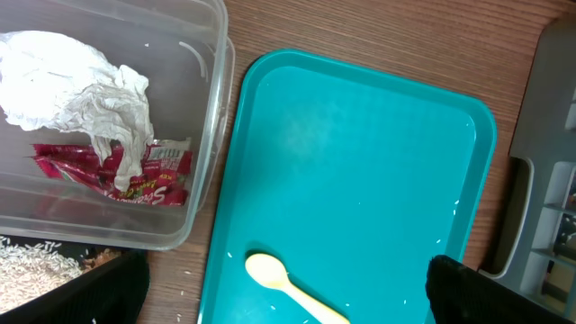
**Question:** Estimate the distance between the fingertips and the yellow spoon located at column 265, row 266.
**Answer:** Approx. 24.3 centimeters.

